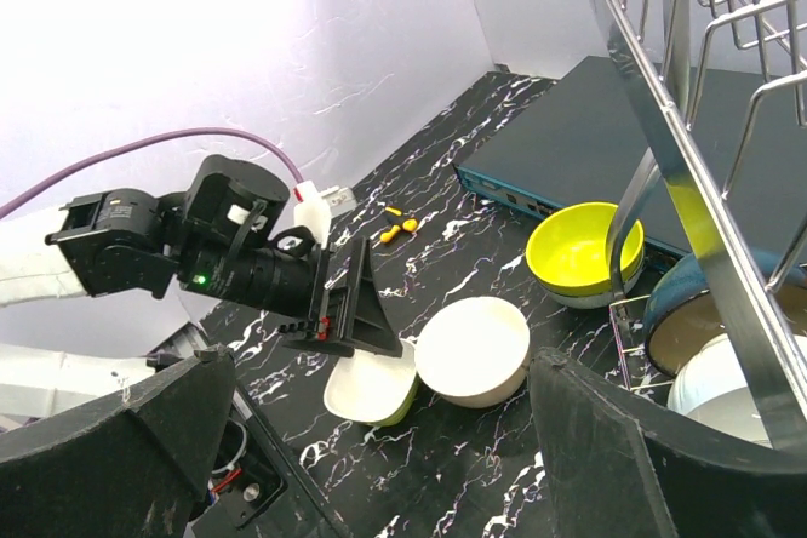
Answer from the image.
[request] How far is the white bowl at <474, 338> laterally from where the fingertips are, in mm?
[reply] Something like 82 millimeters to the right.
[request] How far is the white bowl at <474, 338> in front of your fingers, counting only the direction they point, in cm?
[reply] The white bowl at <474, 338>: 23.5 centimeters.
